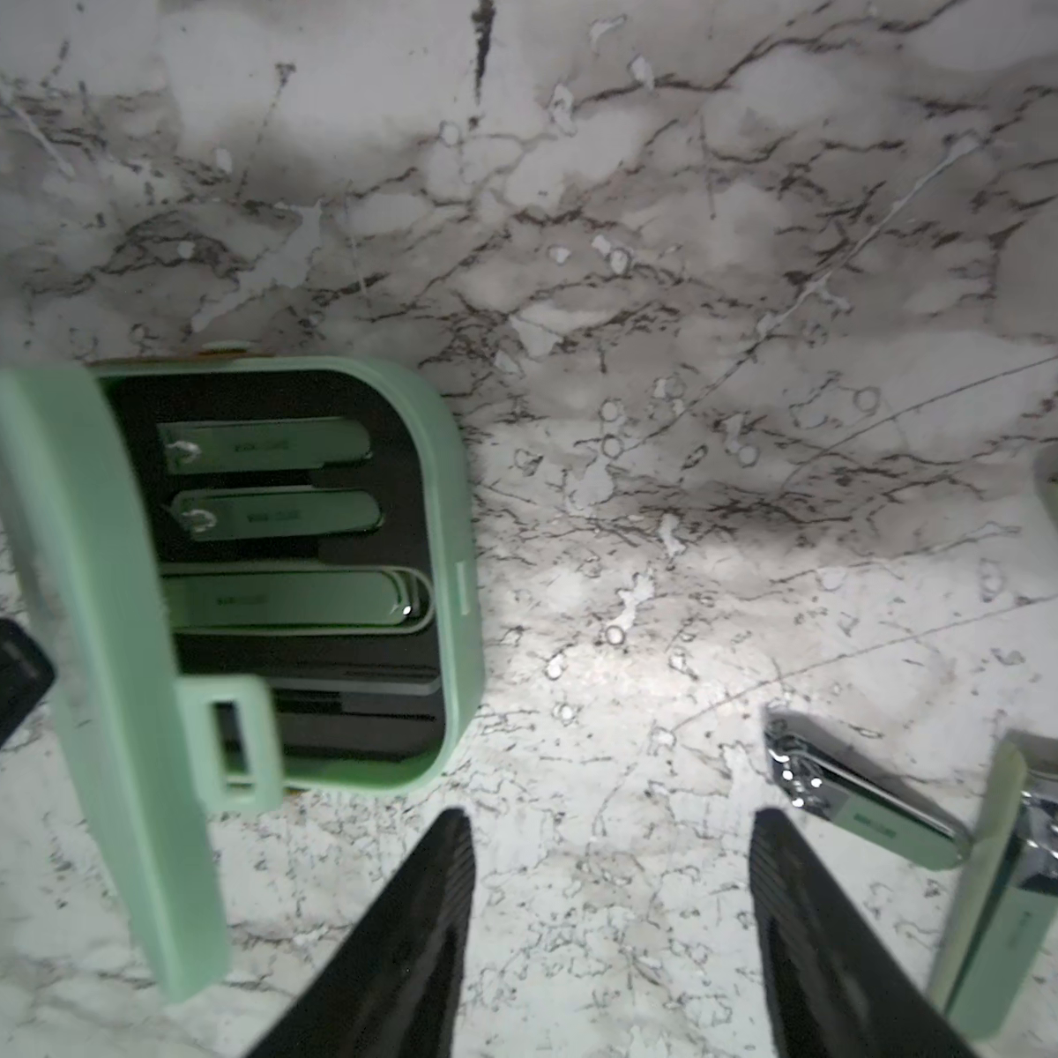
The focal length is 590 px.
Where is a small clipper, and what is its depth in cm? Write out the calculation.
Position in the image: (821, 784)
Edges: (768, 752), (961, 862)
Span in pixels = √((961 − 768)² + (862 − 752)²) = 222 px
Physical span ≈ 5.7 cm
Depth = focal length × physical span ÷ span in pixels = 590 × 5.7 ÷ 222 = 15.1 cm
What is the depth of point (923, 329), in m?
0.132
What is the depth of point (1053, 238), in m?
0.125
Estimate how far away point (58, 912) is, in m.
0.213
